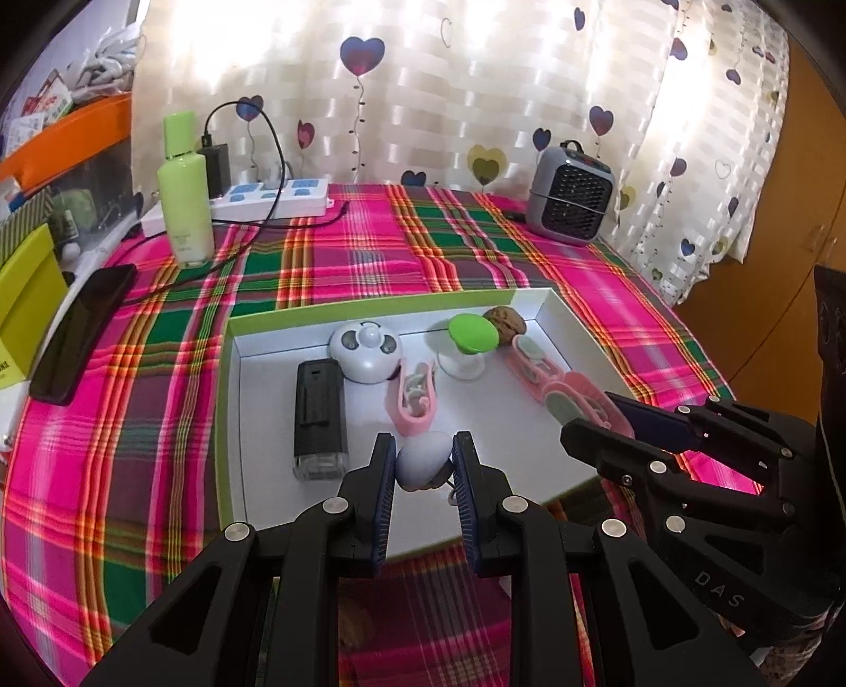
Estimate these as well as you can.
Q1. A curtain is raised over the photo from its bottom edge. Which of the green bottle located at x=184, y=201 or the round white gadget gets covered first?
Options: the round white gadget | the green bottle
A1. the round white gadget

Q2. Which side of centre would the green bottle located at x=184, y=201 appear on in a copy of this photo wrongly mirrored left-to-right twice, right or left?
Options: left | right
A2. left

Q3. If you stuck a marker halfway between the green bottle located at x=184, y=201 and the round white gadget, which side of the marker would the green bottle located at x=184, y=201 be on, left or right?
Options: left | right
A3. left

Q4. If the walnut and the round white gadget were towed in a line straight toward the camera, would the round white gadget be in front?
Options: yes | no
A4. no

